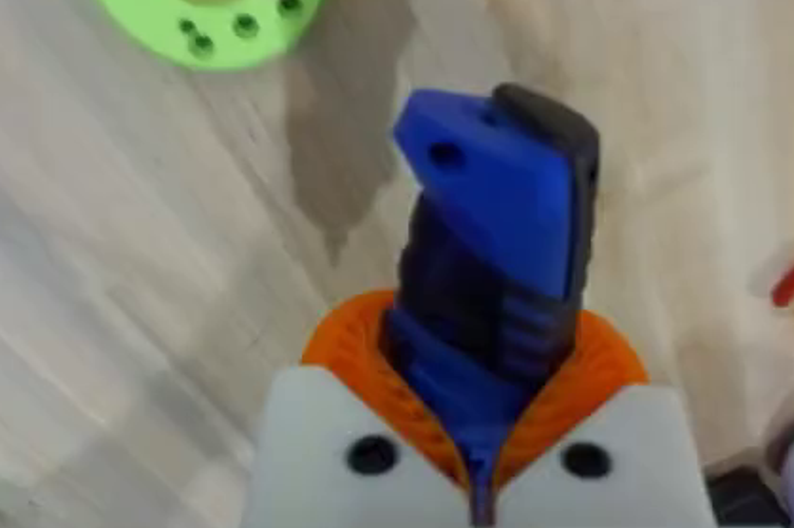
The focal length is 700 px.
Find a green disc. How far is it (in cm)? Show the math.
Location: (219, 37)
Opposite edges: (105, 7), (318, 7)
Size in pixels = 318 - 105 = 213 px
Real size ≈ 7.9 cm
Depth = focal length × real size / size in pixels = 700 × 7.9 / 213 = 26.0 cm
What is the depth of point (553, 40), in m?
0.34
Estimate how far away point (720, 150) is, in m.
0.40
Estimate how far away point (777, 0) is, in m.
0.36
